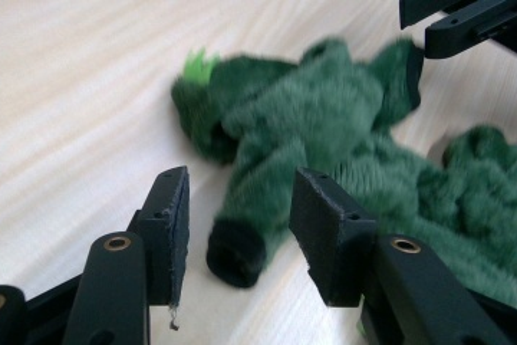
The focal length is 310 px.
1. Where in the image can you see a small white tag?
can't see any small white tag
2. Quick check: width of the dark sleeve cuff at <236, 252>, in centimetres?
2.6 cm
